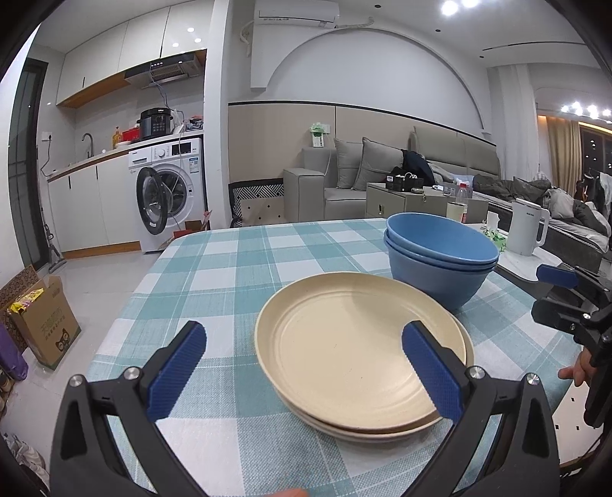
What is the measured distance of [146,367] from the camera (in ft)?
0.214

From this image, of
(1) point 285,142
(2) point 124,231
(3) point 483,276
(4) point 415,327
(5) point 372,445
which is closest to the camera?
(4) point 415,327

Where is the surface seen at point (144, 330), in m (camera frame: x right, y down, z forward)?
(-0.209, 0.101, 0.244)

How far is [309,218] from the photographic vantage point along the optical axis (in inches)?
63.55

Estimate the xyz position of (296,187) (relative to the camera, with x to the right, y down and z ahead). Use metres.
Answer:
(-0.056, -0.460, 1.581)

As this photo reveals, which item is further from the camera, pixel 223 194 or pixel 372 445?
pixel 223 194

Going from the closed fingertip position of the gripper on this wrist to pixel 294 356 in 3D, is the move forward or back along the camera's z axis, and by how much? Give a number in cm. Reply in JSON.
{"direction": "forward", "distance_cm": 6.9}

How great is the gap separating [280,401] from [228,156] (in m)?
2.240

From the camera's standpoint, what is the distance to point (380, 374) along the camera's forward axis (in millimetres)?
185

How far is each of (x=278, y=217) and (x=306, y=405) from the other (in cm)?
222.9

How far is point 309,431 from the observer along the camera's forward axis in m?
0.149

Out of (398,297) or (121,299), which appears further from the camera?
(121,299)

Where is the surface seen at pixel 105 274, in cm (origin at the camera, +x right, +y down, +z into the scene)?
(-149.8, 15.6, 129.1)

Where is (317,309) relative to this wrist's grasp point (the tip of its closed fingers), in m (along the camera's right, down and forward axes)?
(0.015, 0.028, 0.128)

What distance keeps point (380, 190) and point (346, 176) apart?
83.6cm

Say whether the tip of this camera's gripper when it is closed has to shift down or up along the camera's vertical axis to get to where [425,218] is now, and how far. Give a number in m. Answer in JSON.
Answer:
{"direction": "up", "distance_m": 0.094}

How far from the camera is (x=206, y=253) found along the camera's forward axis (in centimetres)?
48.4

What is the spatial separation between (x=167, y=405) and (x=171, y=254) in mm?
491

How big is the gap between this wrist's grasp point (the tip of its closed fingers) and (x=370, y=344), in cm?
12.0

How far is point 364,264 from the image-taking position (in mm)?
430

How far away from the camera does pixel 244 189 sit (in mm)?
2150

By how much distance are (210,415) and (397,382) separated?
0.549ft

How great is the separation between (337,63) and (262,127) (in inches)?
42.53

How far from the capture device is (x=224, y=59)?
1272 millimetres

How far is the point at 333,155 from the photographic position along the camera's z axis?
6.744 ft

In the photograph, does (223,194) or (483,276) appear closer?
(483,276)

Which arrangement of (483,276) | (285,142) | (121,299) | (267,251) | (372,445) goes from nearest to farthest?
(372,445) → (483,276) → (267,251) → (121,299) → (285,142)
